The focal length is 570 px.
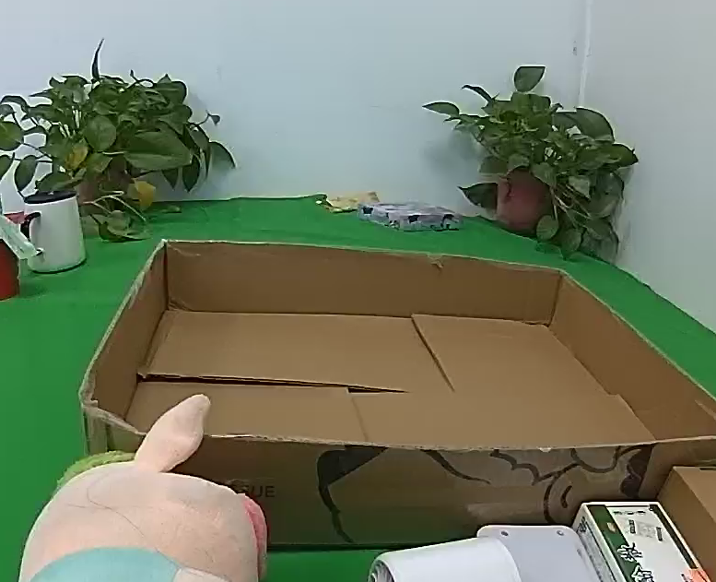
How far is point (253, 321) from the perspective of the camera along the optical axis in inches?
24.79

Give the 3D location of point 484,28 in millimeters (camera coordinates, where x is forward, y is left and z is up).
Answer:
(1245, -313, 646)

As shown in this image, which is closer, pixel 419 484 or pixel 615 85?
pixel 419 484

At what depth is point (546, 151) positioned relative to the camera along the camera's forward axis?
1.15 meters

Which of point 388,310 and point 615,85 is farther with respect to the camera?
point 615,85

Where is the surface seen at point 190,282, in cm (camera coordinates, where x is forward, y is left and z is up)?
(61.8, 18.6, 1.3)

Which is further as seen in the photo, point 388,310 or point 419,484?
point 388,310

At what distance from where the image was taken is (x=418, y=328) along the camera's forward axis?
648 millimetres

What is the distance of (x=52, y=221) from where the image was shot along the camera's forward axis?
30.68 inches

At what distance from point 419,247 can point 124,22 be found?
0.83 m

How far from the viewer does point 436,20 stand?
1.23 meters

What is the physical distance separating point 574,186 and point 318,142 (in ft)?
1.88

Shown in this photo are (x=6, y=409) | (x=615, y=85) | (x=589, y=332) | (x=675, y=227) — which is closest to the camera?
(x=6, y=409)

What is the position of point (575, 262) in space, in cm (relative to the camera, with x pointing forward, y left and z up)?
(117.0, -46.9, 8.0)

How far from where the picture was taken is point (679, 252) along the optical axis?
98.3 centimetres

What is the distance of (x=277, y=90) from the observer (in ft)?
4.06

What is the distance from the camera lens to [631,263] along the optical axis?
3.743 feet

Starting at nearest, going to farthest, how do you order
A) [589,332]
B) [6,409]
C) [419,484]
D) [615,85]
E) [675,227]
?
[419,484] < [6,409] < [589,332] < [675,227] < [615,85]

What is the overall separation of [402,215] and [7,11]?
104.7 cm

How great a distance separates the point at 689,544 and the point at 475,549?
0.608 feet

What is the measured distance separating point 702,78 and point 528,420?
0.85 m

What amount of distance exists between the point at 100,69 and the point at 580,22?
3.751ft

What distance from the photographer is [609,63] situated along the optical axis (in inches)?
47.42
